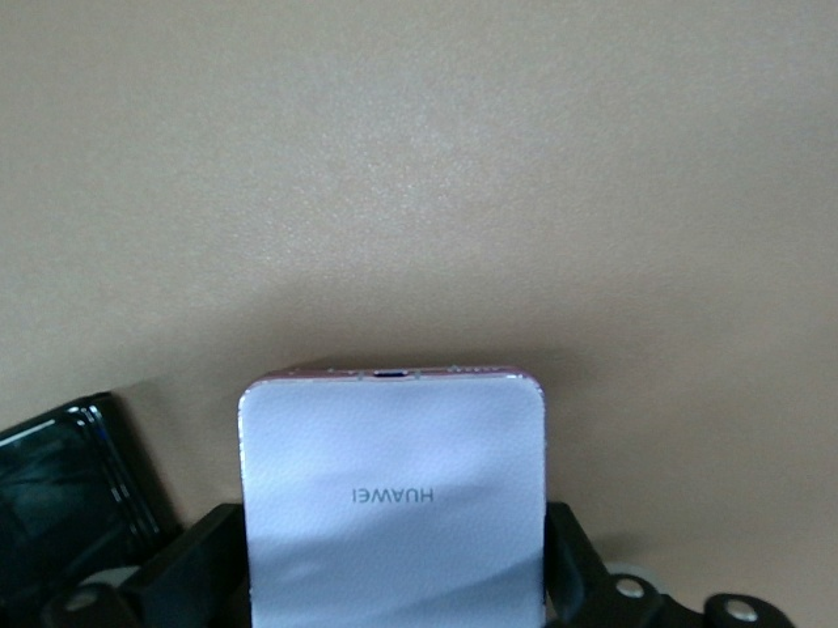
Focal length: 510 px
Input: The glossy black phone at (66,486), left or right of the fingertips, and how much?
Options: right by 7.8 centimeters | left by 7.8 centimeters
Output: left by 7.8 centimeters
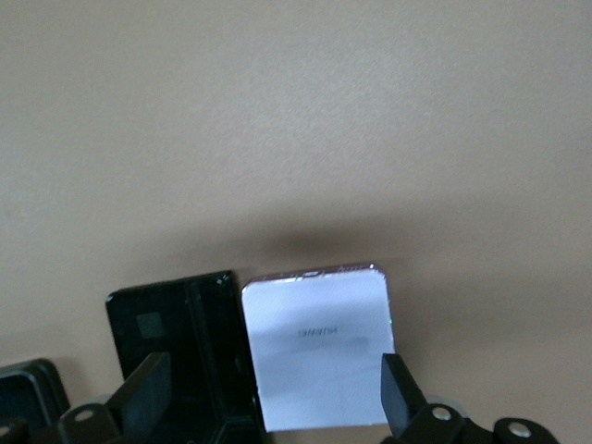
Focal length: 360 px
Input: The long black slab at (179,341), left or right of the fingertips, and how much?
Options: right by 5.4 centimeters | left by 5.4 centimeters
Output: left by 5.4 centimeters
